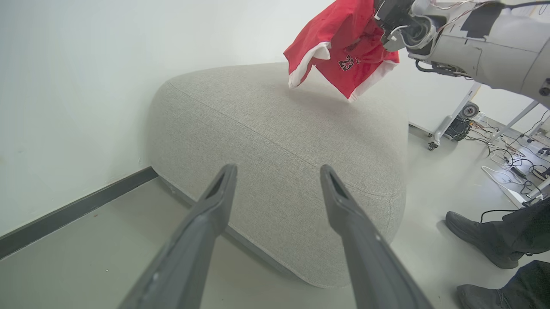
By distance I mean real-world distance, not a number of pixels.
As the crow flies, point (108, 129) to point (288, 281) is 0.539 m.
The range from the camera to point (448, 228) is 0.872 m.
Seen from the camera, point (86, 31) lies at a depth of 0.323 m.
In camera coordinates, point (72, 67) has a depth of 0.336 m.
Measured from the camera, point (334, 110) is 0.468 m away.
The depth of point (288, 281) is 0.484 m.
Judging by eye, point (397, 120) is 0.543 m from the camera.
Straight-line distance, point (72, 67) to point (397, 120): 0.700 m.
